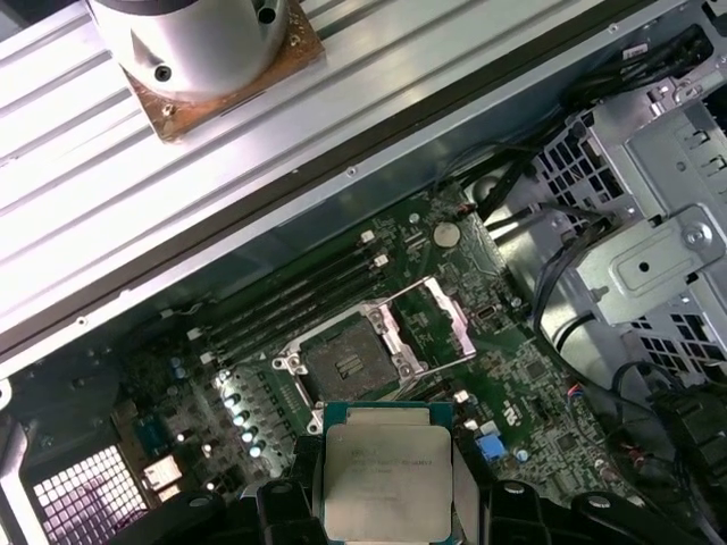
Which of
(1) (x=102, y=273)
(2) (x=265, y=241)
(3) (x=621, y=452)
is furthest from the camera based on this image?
(1) (x=102, y=273)

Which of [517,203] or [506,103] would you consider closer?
[506,103]

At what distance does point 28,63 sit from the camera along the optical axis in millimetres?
381

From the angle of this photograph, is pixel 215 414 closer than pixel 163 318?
No

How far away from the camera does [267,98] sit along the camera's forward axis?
0.377 metres

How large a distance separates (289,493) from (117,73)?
0.402m

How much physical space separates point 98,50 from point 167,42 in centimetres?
11.7

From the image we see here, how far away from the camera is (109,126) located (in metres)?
0.376

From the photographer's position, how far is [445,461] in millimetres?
151

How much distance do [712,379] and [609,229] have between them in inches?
4.63

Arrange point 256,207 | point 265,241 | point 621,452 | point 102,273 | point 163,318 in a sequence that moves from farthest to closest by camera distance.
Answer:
point 102,273
point 621,452
point 163,318
point 265,241
point 256,207

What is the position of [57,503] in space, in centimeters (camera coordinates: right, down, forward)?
(-16.4, 12.2, 24.0)

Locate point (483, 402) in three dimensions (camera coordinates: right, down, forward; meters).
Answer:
(0.092, 0.095, 0.340)

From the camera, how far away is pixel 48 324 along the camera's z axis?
0.198 metres

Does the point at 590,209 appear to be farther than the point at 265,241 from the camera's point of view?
Yes

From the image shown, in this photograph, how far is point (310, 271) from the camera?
13.66 inches

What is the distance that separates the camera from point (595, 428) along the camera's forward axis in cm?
33.8

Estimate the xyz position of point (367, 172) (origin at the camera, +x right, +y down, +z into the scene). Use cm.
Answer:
(0.3, -4.7, 20.3)

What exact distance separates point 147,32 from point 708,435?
0.438 m

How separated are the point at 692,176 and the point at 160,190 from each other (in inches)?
14.91

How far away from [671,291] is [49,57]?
505mm

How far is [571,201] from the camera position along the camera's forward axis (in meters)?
0.336

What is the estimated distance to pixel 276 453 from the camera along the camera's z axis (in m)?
0.339
